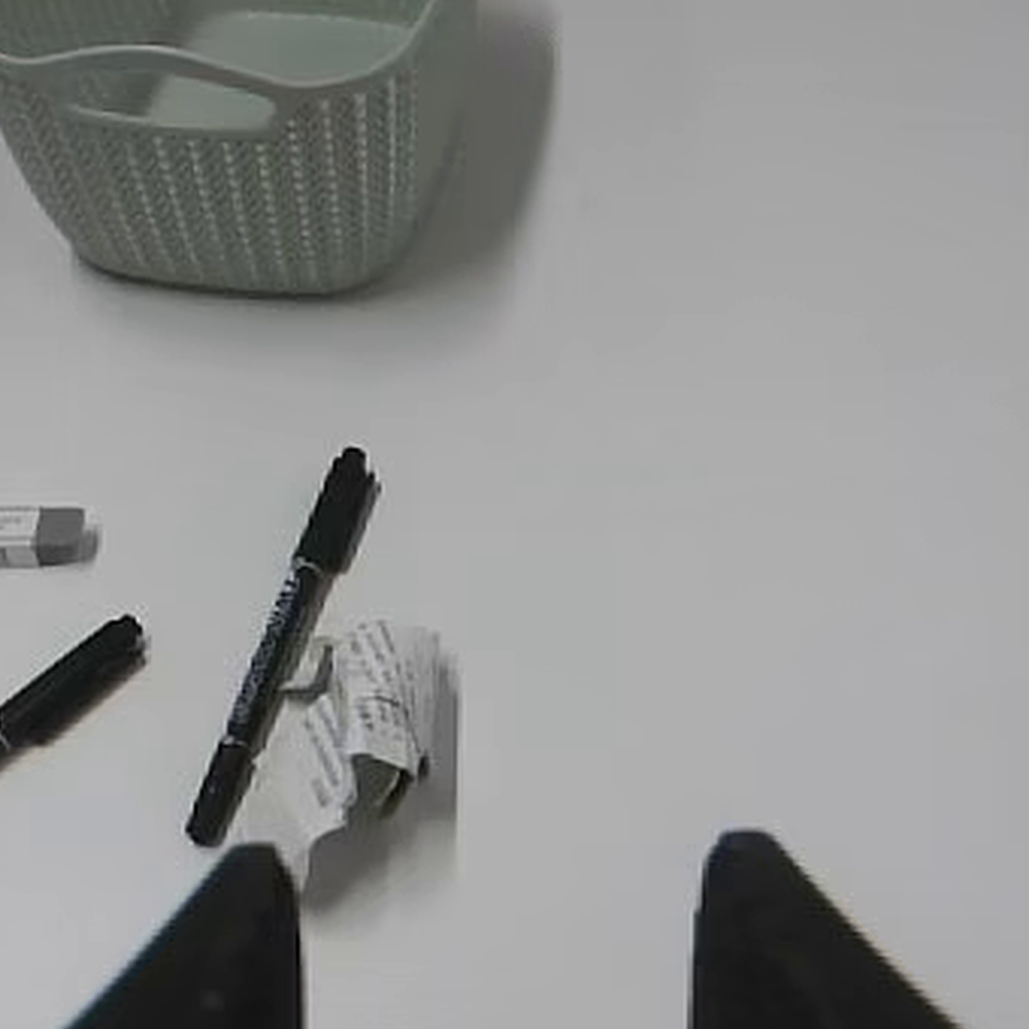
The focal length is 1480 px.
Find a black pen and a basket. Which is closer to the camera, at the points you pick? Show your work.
Black pen: at (34, 715), depth ≈ 39.8 cm
Basket: at (222, 131), depth ≈ 44.6 cm
Comparison: 39.8 < 44.6
Closer to the camera: black pen
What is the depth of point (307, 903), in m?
0.372
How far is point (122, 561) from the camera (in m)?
0.441
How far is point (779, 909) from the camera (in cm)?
10.3
